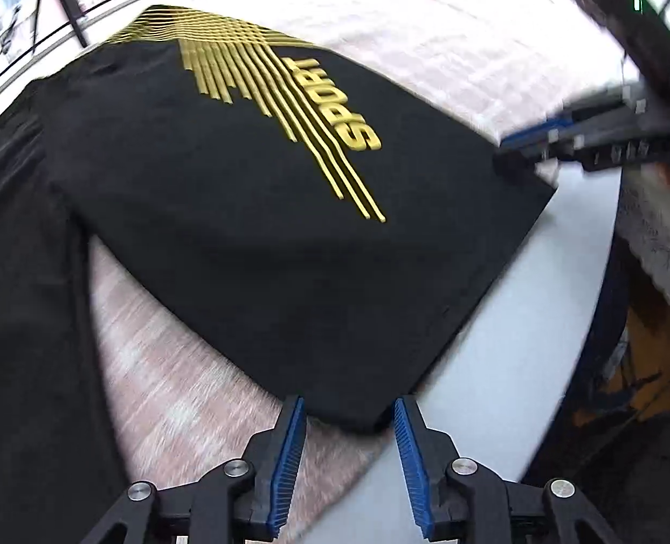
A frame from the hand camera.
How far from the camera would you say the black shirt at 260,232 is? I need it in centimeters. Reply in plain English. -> I'd say 17.4 cm.
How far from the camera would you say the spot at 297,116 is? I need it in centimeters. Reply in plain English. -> I'd say 22.0 cm.
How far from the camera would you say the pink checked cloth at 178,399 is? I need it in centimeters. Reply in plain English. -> I'd say 14.5 cm.
